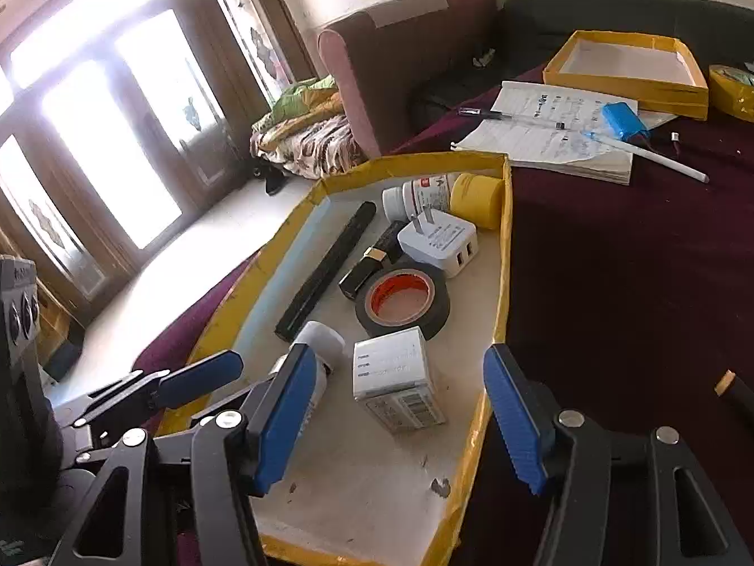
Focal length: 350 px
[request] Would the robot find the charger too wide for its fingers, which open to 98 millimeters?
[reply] No
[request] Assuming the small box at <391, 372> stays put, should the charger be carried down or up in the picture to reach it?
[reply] Down
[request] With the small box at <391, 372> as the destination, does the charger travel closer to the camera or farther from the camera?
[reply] Closer
